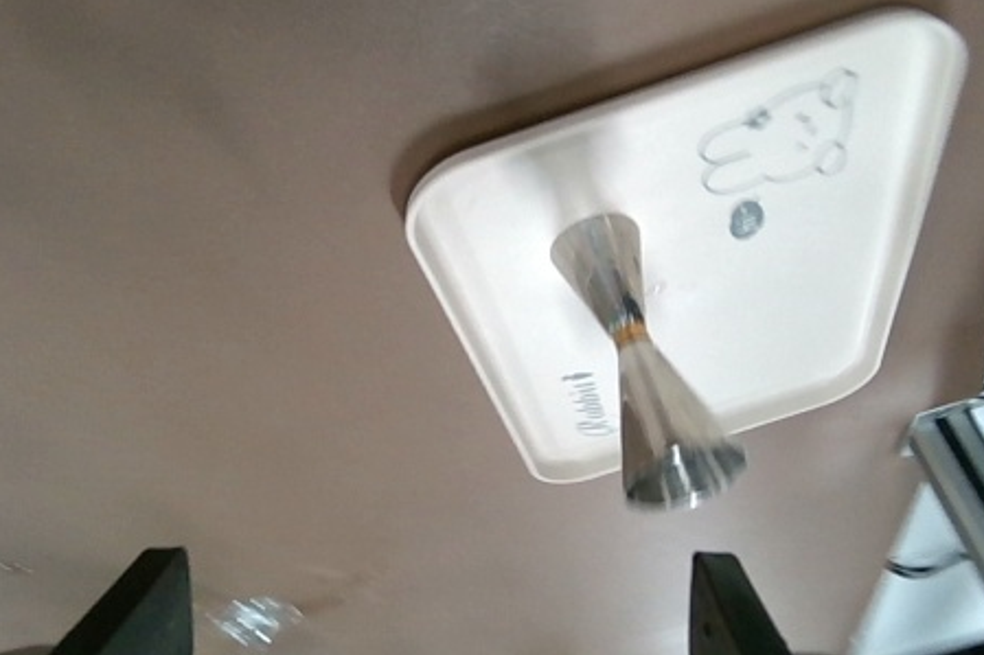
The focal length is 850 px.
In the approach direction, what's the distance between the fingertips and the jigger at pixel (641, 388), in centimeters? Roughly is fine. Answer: 16 cm along the approach axis.
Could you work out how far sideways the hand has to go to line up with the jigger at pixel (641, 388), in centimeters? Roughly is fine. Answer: Estimate: 7 cm right.
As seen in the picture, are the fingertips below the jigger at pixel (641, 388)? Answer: Yes.
